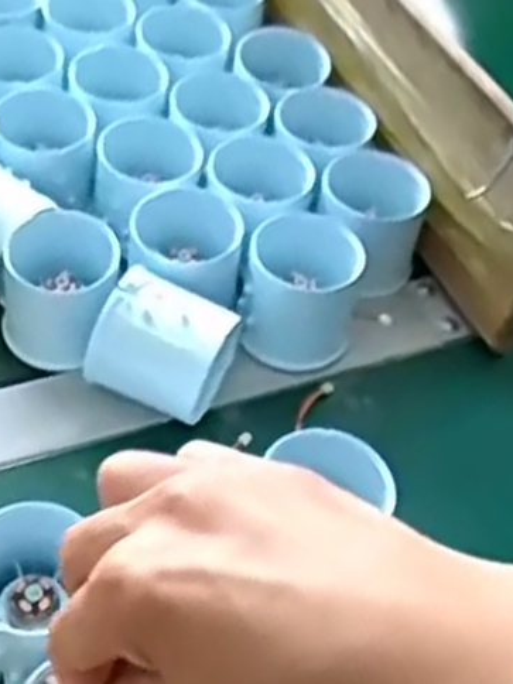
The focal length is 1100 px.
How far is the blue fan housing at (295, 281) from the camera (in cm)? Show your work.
Edges: (303, 211), (303, 372)
Actual size ≈ 7.4 cm
Apparent size = 372 − 211 = 161 px
Distance = focal length × actual size ÷ apparent size = 1100 × 7.4 ÷ 161 = 50.6 cm
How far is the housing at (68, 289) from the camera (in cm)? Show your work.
Edges: (58, 208), (58, 372)
Actual size ≈ 7.4 cm
Apparent size = 372 − 208 = 164 px
Distance = focal length × actual size ÷ apparent size = 1100 × 7.4 ÷ 164 = 49.6 cm
